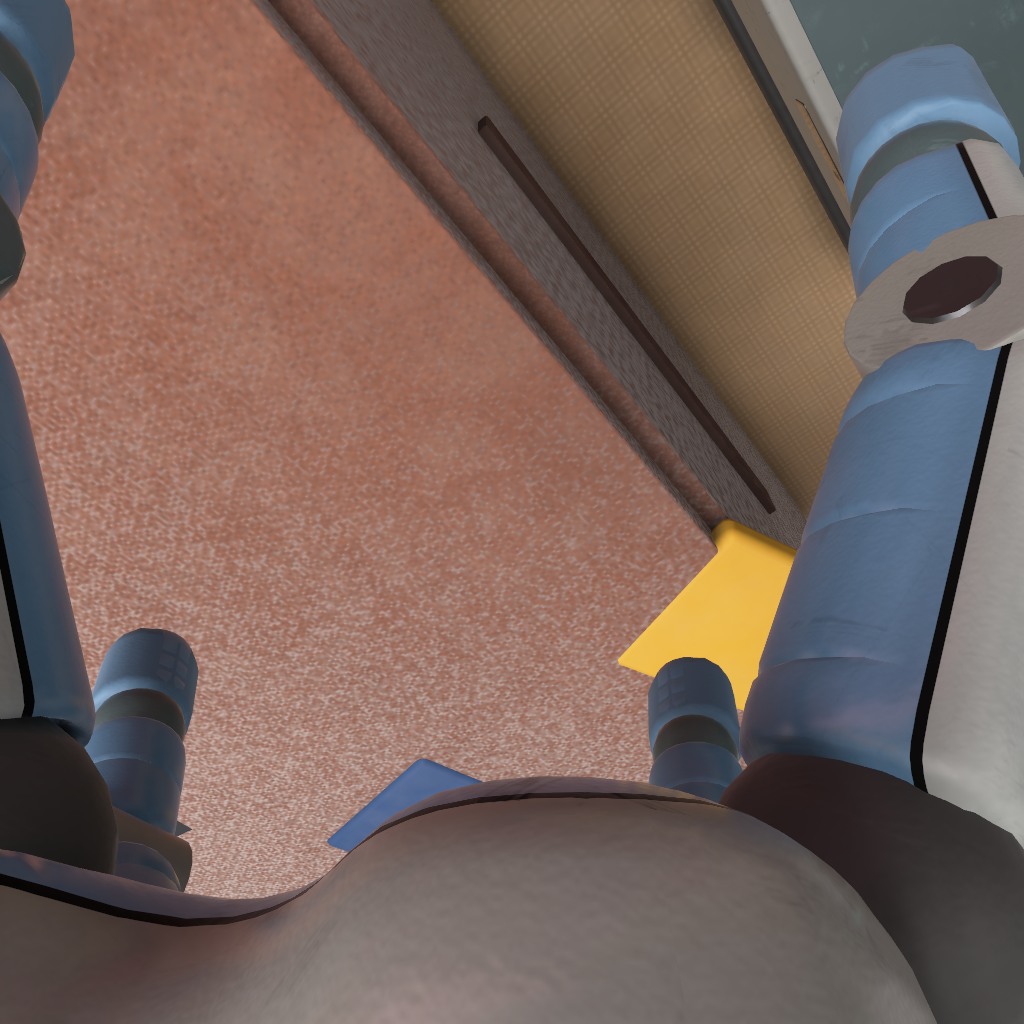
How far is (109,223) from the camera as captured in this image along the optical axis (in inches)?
15.22

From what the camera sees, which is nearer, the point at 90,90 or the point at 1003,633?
the point at 1003,633

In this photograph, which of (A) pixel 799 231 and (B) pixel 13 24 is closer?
(B) pixel 13 24

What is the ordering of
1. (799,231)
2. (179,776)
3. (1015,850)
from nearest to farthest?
1. (1015,850)
2. (179,776)
3. (799,231)

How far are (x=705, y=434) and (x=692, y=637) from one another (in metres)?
0.19

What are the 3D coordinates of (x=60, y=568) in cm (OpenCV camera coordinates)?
(-3.5, 0.4, 6.1)

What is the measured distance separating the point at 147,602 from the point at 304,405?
0.21 m

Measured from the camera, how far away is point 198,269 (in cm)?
40.2

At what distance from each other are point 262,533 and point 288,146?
0.24 metres

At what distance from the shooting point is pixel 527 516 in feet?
1.67

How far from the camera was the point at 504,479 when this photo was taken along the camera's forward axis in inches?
19.25

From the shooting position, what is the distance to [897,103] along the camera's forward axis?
103 mm

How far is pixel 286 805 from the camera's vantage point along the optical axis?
70.3 cm

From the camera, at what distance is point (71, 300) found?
1.346 ft

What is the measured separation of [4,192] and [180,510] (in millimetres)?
448

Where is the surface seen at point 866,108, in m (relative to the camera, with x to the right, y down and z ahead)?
(0.050, -0.057, 0.109)

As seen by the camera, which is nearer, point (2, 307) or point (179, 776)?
point (179, 776)

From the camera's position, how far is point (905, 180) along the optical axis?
9.1 centimetres

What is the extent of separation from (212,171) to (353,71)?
82 millimetres

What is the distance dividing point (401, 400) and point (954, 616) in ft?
1.36

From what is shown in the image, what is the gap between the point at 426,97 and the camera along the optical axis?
0.45 m

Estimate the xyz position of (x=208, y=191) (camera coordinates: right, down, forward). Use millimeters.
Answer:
(-148, -156, 379)

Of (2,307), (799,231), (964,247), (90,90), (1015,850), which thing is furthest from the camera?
(799,231)
